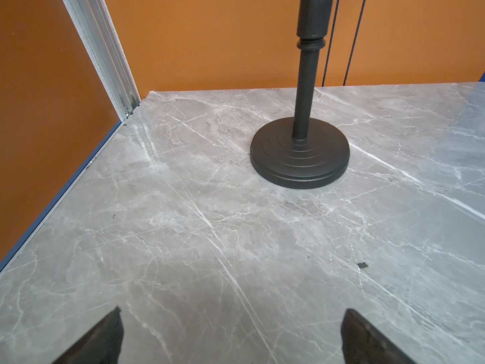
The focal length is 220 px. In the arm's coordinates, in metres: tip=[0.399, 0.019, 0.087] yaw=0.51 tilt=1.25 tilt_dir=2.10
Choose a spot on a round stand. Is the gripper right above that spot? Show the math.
Round stand: at (300, 154)
Where the gripper would land: (242, 360)
Offset right in the image: about 0.068 m
Offset up in the image: about 0.169 m
Image right, in the arm's axes = (cos(yaw), sin(yaw)) = (cos(0.51), sin(0.51)) = (0.873, 0.488)
Image up, in the arm's axes = (-sin(yaw), cos(yaw)) = (-0.488, 0.873)
Move = offset right * image right + offset up * image up = 0.068 * (0.873, 0.488) + 0.169 * (-0.488, 0.873) = (-0.023, 0.181) m
Goal = tip + move = (0.399, 0.019) + (-0.023, 0.181) = (0.376, 0.200) m
Length of the move = sqrt((-0.023)^2 + 0.181^2) = 0.182 m
Lined up (within 0.02 m)? 0.182 >= 0.02, so no
